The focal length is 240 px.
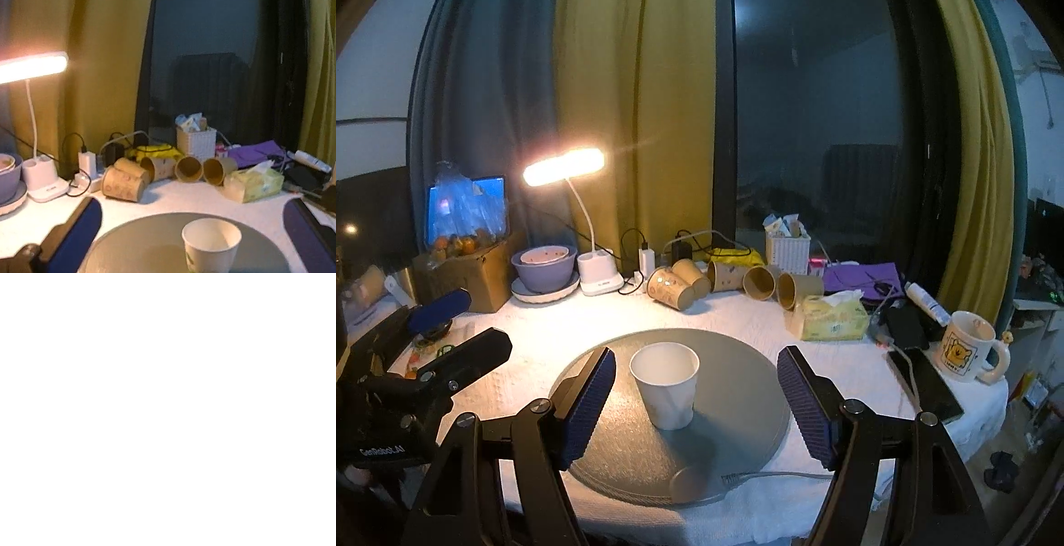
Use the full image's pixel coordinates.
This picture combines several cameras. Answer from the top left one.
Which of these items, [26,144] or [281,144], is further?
[281,144]

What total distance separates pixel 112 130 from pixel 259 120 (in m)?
0.947

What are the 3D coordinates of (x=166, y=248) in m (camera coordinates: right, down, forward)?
(-0.005, 0.184, 0.365)

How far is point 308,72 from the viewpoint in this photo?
3.479 feet

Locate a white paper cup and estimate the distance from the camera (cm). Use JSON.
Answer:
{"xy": [211, 253], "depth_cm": 24.4}

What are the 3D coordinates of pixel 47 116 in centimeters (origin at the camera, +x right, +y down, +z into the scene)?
(-29.0, -4.7, 52.3)

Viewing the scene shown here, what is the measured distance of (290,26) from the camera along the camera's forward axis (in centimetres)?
109.4

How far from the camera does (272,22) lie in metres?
1.157

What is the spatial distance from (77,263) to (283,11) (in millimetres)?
1388

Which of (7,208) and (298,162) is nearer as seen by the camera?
(7,208)

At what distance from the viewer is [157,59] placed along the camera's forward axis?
77.9cm

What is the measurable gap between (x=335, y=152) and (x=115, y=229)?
1.176 metres

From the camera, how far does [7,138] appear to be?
492 mm

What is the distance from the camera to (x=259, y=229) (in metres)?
0.411

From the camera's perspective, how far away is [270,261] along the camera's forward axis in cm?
31.7

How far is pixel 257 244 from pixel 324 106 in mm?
1000

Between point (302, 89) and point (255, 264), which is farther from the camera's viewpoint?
point (302, 89)

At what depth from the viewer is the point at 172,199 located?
0.541 meters
